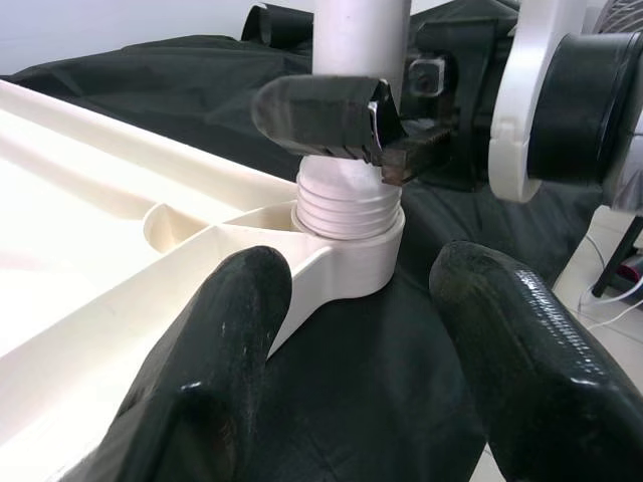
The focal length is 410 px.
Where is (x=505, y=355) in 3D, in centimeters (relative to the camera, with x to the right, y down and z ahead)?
(2.9, 1.8, 6.4)

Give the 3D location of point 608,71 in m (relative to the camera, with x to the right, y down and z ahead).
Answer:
(0.080, -0.048, 0.112)

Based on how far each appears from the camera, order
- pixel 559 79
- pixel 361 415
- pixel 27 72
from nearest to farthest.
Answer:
pixel 559 79 < pixel 361 415 < pixel 27 72

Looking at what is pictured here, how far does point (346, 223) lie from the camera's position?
0.189m

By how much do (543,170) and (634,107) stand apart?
28 millimetres

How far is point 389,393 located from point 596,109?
0.128 metres

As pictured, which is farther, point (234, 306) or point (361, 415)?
point (361, 415)

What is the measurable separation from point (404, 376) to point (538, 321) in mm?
124

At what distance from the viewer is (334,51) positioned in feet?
0.491

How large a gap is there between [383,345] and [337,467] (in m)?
0.061

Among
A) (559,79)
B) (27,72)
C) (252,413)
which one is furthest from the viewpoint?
(27,72)

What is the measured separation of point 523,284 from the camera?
6.9 cm

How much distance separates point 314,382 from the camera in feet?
0.569

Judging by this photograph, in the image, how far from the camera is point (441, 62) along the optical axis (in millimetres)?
125

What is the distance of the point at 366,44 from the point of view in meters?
0.145

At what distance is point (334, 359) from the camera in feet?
0.601

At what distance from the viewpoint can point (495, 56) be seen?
122mm

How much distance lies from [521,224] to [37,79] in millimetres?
517

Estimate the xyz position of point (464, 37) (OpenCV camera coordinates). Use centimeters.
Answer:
(4.4, -6.3, 12.3)

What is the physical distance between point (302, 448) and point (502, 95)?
0.457 ft

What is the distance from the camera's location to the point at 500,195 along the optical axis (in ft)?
0.463

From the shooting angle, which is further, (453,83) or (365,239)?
(365,239)

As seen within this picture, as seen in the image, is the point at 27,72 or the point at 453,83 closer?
the point at 453,83
